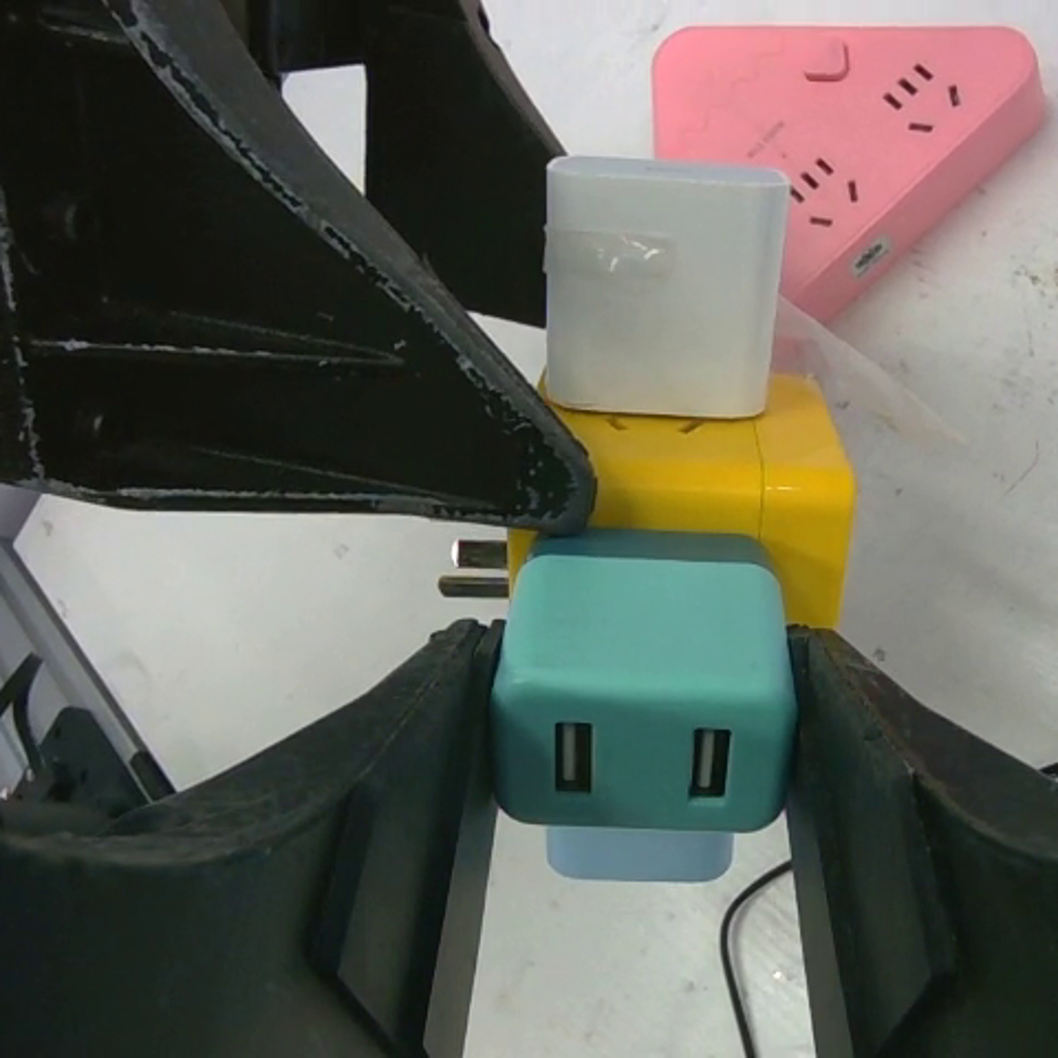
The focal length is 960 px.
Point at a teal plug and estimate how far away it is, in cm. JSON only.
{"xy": [644, 699], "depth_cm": 12.1}
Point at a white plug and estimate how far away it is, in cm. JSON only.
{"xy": [664, 232], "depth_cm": 16.2}
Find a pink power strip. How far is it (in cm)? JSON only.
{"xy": [884, 111], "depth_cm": 30.7}
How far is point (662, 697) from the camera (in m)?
0.121
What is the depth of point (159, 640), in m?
0.491
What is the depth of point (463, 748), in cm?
11.6
